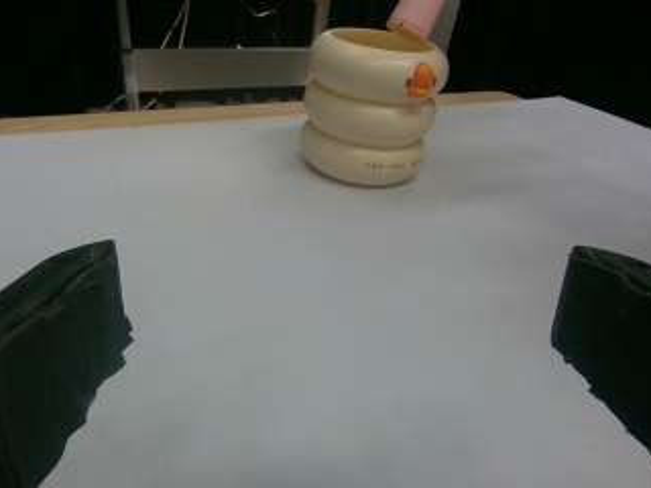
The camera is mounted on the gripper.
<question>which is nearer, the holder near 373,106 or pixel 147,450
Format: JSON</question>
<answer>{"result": "pixel 147,450"}</answer>
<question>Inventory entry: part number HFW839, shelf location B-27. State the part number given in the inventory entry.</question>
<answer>The part number is HFW839.</answer>
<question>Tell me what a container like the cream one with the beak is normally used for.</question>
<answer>Holding pens or other small items.</answer>
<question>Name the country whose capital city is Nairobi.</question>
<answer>Nairobi is the capital of Kenya.</answer>
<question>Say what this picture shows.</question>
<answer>The picture shows a white tabletop with a ringed, duck-like container on it, seen from between two dark gripper fingers.</answer>
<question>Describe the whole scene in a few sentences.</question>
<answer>A cream-coloured container made of three stacked rings, with an orange beak on its side, stands near the back of a white surface. A pink object pokes out of its top, and two dark gripper fingers with ragged edges reach in from the left and right. The background is dark, with a grey frame and some thin wires.</answer>
